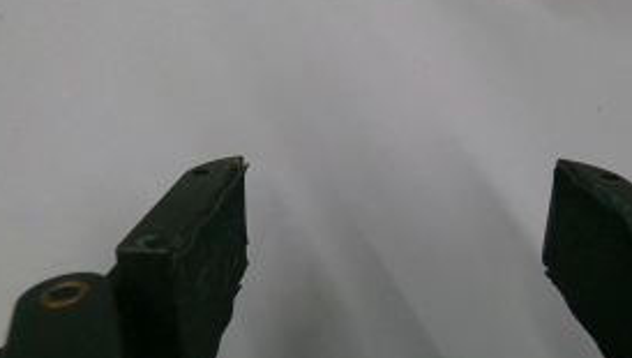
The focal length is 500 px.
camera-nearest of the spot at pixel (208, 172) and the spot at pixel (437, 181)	the spot at pixel (208, 172)
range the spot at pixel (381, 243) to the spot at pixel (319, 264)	1.9cm
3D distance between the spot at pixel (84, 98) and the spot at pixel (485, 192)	12.5cm
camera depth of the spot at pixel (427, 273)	14.2cm
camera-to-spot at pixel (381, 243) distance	14.4cm
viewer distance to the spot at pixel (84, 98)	15.0cm
